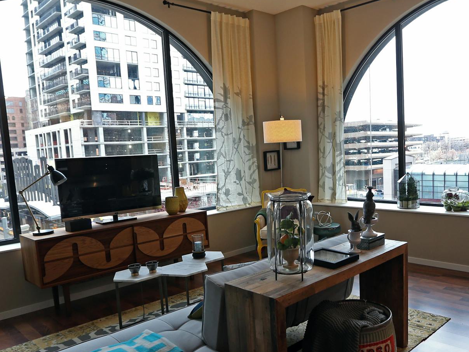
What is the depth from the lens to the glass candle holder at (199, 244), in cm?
364.5
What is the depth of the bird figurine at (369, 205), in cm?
275.0
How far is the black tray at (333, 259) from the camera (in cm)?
243.4
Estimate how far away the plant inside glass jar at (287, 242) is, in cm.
219.9
